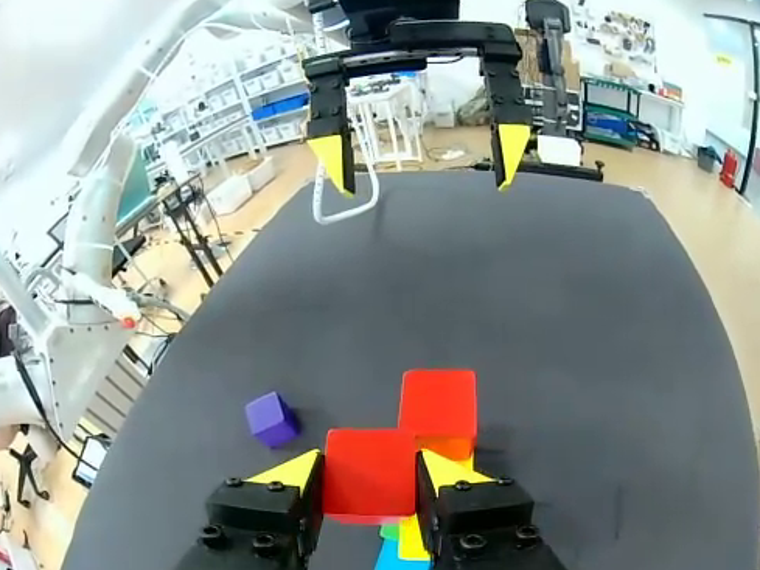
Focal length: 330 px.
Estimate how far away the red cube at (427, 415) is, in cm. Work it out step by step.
Actual size ≈ 3.0 cm
Endpoints: (400, 415), (476, 415)
Apparent size = 476 − 400 = 76 px
Depth = focal length × actual size / apparent size = 330 × 3.0 / 76 = 13.0 cm
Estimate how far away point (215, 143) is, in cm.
354.6
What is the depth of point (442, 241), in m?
0.394
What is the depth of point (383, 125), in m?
3.368
